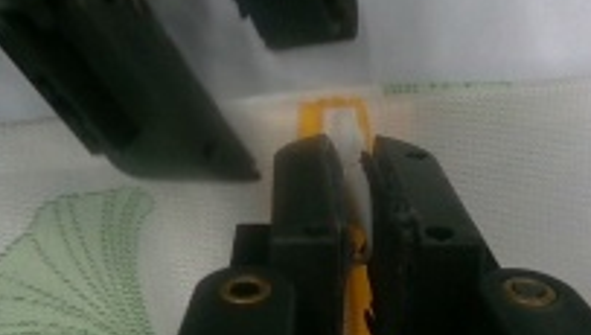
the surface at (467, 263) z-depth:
2.9 inches.
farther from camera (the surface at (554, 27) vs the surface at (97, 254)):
The surface at (554, 27).
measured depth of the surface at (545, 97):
5.1 inches.
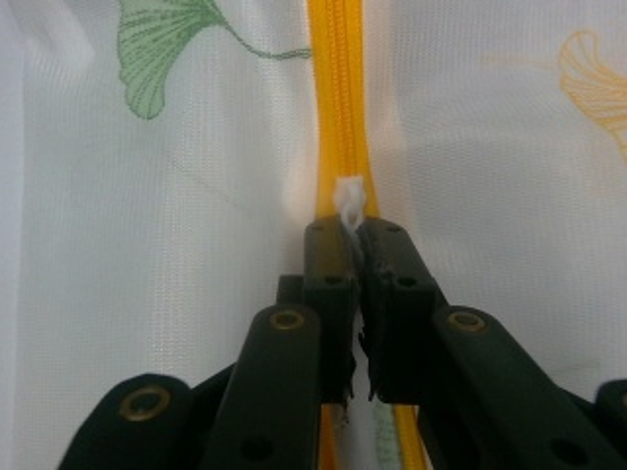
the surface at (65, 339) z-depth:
4.8 inches.
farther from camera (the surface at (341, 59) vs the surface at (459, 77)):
The surface at (459, 77).
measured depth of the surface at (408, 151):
4.3 inches.
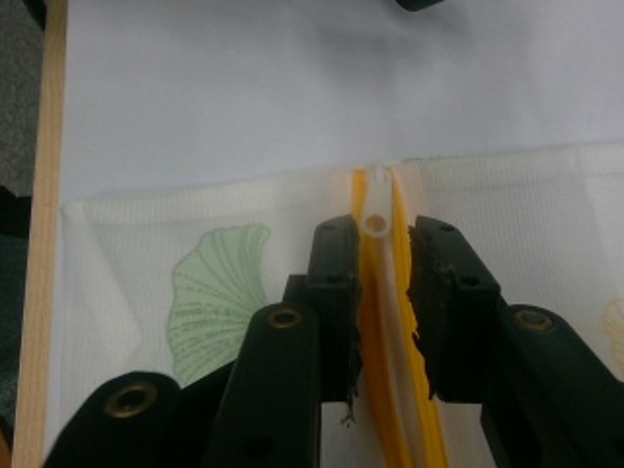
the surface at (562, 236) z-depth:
5.2 inches.
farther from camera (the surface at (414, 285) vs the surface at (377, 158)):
The surface at (377, 158).
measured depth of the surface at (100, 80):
6.0 inches.
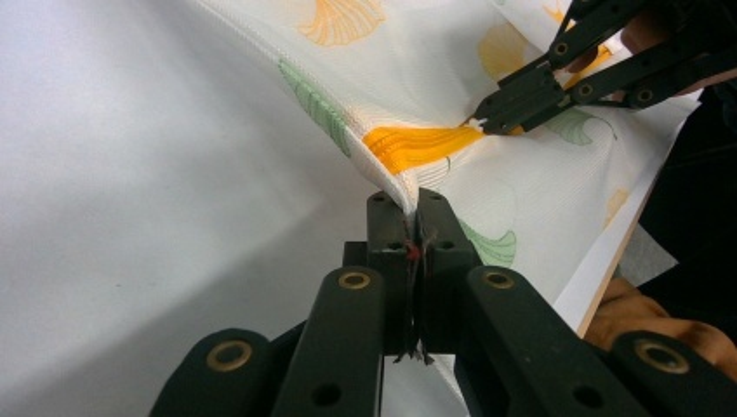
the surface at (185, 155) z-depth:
4.9 inches.
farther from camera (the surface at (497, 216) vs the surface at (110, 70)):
The surface at (497, 216).
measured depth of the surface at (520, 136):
8.8 inches.
